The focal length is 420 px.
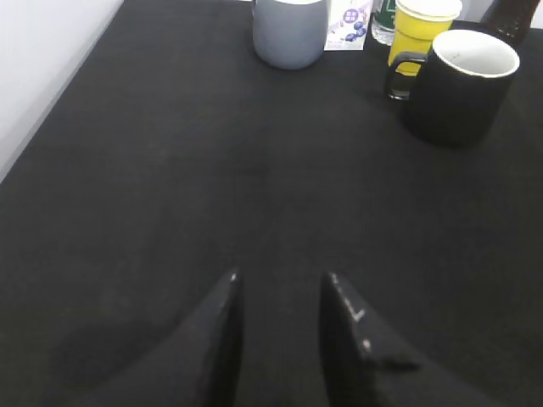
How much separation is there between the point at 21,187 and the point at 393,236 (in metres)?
0.320

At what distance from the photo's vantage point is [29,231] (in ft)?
1.097

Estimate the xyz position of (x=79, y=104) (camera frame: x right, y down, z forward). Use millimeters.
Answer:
(-202, -89, 442)

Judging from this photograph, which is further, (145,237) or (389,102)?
(389,102)

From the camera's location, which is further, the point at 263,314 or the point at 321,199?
the point at 321,199

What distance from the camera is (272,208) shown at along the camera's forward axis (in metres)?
0.362

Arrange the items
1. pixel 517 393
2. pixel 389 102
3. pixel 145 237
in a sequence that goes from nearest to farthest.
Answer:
pixel 517 393 < pixel 145 237 < pixel 389 102

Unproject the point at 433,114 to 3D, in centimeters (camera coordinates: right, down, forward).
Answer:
(15.9, -7.3, 41.2)

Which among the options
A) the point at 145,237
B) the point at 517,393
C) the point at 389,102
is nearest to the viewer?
the point at 517,393

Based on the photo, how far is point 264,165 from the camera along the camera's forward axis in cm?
39.6

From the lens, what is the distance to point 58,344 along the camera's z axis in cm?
27.6

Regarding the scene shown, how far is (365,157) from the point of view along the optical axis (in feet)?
1.352

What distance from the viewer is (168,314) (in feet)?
0.963

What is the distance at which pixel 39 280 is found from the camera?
0.307 metres

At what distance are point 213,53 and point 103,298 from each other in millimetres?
338

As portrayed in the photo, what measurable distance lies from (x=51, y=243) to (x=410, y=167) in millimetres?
322

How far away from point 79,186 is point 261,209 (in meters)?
0.161

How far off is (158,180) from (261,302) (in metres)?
0.151

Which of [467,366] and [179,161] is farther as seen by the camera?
[179,161]

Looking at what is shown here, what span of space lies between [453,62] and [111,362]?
0.389 metres

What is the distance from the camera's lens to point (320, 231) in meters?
0.348

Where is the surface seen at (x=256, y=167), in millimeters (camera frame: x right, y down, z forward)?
(-14, -21, 395)

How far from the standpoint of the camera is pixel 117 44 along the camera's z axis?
524 millimetres
